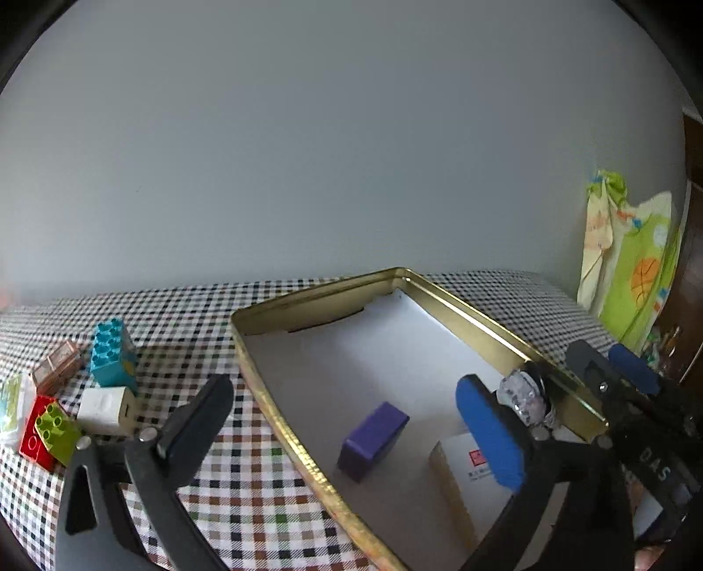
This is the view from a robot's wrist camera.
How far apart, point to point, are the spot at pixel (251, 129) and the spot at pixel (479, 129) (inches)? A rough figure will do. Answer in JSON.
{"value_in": 13}
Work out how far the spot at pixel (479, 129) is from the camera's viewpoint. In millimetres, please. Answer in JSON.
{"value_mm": 313}
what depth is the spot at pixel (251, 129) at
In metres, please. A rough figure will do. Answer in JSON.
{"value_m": 0.26}
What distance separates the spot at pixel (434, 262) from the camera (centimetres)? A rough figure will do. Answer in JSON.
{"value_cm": 43}
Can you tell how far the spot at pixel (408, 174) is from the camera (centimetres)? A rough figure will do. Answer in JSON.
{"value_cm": 34}
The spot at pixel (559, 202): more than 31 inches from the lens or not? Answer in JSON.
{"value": false}
